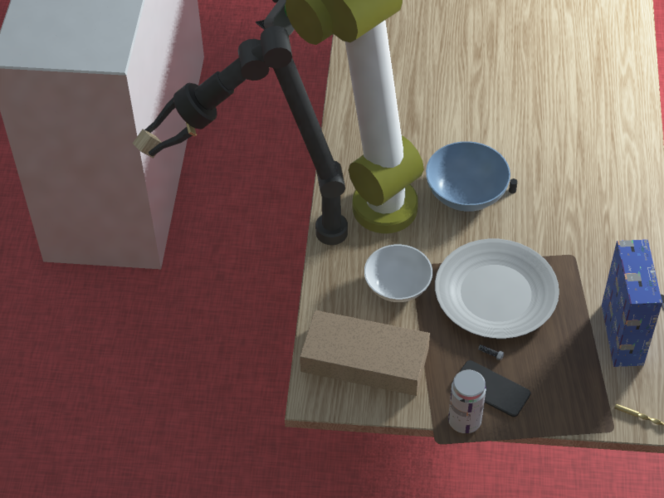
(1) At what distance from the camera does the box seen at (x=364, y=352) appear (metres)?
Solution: 2.75 metres.
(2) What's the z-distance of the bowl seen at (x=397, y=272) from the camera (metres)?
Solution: 2.93 metres.
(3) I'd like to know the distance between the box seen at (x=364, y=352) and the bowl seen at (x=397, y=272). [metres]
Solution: 0.25 metres.
